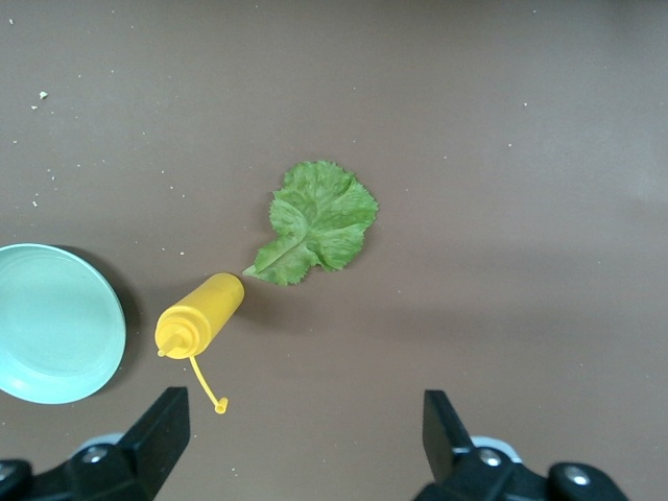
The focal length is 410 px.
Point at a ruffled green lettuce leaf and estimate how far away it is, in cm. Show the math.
Location: (315, 220)
Edges: (294, 284), (339, 166)
Span in pixels = sqrt((339 - 294)**2 + (284 - 166)**2) = 126 px
True span ~ 14.5 cm
Distance = focal length * true span / span in pixels = 410 * 14.5 / 126 = 47.2 cm
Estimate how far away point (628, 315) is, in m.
0.48
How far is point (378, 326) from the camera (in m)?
0.49
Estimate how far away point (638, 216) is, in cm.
46.2
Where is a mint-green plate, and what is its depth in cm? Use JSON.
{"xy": [52, 323], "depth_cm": 49.3}
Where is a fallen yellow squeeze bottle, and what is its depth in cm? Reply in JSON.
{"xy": [199, 315], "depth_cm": 34.9}
